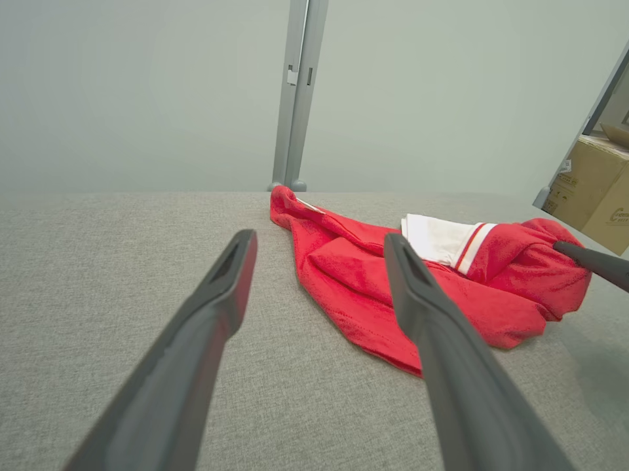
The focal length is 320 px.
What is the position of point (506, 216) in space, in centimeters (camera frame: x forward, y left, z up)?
(49.8, -29.9, 2.9)

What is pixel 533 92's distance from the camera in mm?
836

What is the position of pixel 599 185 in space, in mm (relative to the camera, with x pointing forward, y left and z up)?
(980, -890, 156)

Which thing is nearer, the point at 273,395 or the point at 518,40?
the point at 273,395

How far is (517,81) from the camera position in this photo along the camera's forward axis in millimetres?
799

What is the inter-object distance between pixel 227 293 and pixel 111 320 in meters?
0.182

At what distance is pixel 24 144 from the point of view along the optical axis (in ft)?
1.582

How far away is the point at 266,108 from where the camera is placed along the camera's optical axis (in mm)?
631

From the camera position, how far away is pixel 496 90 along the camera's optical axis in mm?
794

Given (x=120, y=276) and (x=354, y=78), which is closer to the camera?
(x=120, y=276)

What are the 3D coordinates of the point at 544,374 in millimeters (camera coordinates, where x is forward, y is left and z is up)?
(252, -181, -110)

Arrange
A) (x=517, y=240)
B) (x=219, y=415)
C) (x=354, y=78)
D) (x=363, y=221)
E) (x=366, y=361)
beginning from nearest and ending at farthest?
(x=219, y=415), (x=366, y=361), (x=517, y=240), (x=363, y=221), (x=354, y=78)

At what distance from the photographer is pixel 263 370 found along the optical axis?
0.209 metres

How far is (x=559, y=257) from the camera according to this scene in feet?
0.941

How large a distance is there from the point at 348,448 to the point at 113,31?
0.596 m

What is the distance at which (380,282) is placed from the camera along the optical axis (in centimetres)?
27.4

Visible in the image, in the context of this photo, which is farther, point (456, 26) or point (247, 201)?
point (456, 26)

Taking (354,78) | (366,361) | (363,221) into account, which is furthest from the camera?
(354,78)

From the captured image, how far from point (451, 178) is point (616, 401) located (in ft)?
2.463

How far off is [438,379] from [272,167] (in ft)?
2.236

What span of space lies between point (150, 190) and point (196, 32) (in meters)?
0.299

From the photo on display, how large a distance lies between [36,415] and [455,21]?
871 mm

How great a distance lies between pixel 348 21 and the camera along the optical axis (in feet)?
1.971
